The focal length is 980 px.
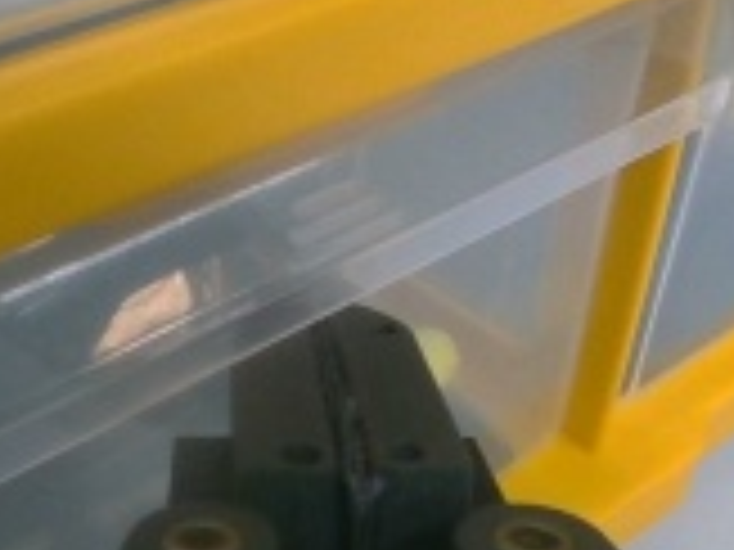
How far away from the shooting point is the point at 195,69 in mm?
75

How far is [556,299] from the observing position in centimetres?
14.5

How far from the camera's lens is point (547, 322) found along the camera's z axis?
0.480 ft

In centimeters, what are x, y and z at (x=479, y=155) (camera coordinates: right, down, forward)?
(1.2, -1.3, 11.2)

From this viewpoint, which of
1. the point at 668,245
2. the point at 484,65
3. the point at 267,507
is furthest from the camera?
the point at 668,245

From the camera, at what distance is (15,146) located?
6.8cm

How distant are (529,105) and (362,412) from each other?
0.044 meters

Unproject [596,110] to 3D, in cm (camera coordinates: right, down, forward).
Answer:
(2.6, -1.9, 12.0)

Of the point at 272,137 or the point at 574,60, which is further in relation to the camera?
the point at 574,60

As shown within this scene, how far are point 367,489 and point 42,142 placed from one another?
0.037 meters

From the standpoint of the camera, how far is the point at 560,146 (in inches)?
4.70

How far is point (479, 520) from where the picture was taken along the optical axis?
0.077m

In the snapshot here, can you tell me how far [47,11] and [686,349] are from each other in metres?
0.145

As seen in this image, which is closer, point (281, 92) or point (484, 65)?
point (281, 92)

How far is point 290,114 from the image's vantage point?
8.4 centimetres

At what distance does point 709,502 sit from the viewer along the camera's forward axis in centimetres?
19.2

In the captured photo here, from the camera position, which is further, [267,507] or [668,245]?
[668,245]

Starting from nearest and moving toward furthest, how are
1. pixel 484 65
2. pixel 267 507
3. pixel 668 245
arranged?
pixel 267 507
pixel 484 65
pixel 668 245

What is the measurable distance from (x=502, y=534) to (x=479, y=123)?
0.049 meters

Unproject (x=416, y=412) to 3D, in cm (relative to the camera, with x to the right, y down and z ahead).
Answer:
(0.4, 1.2, 8.9)

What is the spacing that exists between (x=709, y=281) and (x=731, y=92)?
65mm

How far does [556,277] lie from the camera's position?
14.3 centimetres
